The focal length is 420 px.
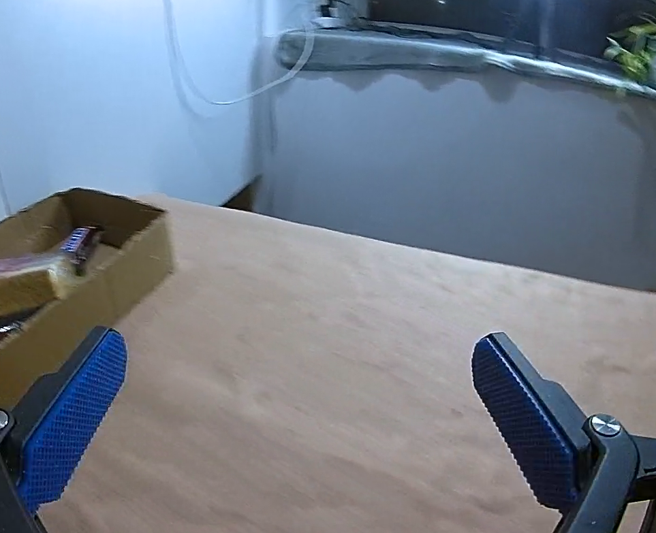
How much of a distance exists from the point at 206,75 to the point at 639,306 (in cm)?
71.9

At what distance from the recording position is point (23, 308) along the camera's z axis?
0.253 metres

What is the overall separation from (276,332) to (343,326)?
0.184 ft

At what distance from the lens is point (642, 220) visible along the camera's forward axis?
71.1 centimetres

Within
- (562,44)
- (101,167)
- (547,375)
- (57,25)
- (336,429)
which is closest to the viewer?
(336,429)

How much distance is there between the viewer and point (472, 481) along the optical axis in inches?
9.05

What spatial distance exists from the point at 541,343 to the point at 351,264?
203 millimetres

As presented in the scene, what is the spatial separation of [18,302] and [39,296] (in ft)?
0.062

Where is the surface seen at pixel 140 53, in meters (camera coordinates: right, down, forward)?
(-0.255, -0.287, 0.478)

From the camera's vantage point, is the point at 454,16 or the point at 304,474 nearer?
the point at 304,474

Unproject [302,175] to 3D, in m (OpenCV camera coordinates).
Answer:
(-0.055, -0.201, 0.911)

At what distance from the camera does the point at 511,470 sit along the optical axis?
234 millimetres

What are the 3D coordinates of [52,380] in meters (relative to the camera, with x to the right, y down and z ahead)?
(-0.061, 0.028, 0.077)

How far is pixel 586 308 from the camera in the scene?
37.0cm

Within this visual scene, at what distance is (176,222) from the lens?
1.566 feet

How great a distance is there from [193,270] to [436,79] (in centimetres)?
58.5

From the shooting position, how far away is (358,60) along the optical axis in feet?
2.432

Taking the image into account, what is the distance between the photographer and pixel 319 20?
0.958 m

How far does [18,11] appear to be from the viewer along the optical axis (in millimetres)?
277

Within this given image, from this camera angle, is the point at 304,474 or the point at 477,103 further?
the point at 477,103

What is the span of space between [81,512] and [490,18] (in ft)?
5.316

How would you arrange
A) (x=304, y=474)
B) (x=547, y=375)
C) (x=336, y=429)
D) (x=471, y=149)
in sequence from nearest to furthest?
(x=304, y=474)
(x=336, y=429)
(x=547, y=375)
(x=471, y=149)

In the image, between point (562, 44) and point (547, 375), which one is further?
point (562, 44)
